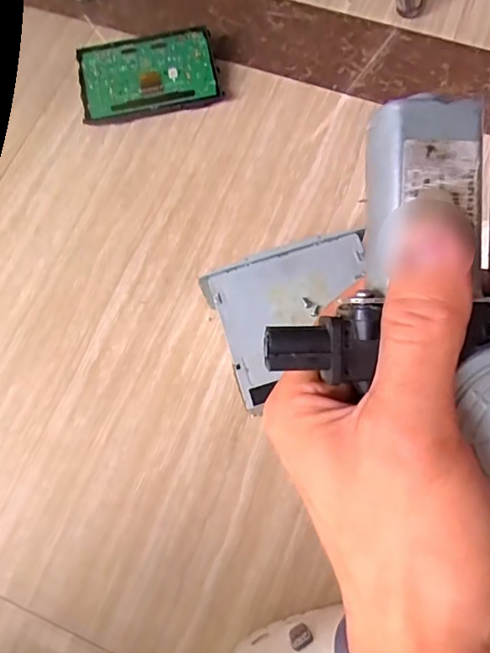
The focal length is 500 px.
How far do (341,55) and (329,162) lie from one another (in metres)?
0.16

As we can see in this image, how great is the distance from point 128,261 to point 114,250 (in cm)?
2.4

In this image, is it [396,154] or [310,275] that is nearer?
[396,154]

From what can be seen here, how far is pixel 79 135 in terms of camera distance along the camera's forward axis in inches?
27.46

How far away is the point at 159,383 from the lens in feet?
2.01

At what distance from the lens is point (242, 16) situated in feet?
2.32

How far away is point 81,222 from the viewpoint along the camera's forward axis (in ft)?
2.18

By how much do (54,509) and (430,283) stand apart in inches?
22.02

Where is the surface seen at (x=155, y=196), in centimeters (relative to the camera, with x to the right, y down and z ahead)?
(-12.3, -17.8, 68.0)

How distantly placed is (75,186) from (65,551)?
46.3 centimetres

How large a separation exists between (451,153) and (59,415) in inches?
22.15

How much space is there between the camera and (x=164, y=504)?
57.5 cm

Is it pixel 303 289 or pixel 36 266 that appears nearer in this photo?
pixel 303 289

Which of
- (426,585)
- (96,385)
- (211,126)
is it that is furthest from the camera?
(211,126)

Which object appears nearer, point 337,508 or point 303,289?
point 337,508

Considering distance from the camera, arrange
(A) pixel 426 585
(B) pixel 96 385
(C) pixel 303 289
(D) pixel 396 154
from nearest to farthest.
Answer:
(A) pixel 426 585 < (D) pixel 396 154 < (C) pixel 303 289 < (B) pixel 96 385

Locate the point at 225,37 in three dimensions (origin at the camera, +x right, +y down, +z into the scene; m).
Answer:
(-0.029, -0.422, 0.723)

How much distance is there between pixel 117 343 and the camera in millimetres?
628

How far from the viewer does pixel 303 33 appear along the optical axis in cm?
69.1

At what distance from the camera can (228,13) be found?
711mm

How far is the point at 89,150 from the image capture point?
694 mm

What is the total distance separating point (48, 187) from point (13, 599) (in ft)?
1.68

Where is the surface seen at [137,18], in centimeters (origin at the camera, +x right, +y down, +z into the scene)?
(-15.7, -44.7, 72.0)
